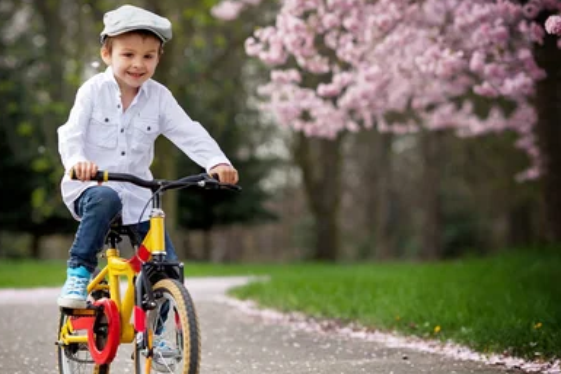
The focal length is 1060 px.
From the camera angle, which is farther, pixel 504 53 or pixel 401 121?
pixel 401 121

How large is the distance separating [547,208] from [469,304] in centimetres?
708

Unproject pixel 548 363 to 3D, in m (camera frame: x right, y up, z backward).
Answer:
(1.77, -1.16, -7.15)

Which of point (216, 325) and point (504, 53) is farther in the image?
point (504, 53)

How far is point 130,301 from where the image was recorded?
5303 mm

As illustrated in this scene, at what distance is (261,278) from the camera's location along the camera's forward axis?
1806 centimetres

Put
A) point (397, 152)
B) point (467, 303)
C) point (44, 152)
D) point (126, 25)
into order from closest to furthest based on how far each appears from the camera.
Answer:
point (126, 25) < point (467, 303) < point (44, 152) < point (397, 152)

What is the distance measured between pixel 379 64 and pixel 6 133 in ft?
47.3

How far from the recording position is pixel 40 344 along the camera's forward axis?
8.92 m

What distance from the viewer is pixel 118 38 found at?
17.8 feet

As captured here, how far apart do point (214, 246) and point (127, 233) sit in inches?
2017

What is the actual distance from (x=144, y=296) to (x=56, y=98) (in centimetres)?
1906

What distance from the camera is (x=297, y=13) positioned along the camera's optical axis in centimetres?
1216

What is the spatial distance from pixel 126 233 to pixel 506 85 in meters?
8.91

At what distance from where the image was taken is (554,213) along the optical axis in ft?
52.3

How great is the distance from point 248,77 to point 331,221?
15.9 feet

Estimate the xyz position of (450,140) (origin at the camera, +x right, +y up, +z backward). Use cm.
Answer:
(539, 148, -3386)

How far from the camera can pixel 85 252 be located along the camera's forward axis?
5.31 m

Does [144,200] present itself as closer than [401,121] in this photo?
Yes

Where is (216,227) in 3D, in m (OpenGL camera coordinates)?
(-2.13, -1.35, -35.15)

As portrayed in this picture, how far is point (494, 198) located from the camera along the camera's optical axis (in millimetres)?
31878

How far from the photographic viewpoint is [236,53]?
2818cm

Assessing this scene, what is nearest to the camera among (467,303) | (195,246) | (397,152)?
(467,303)
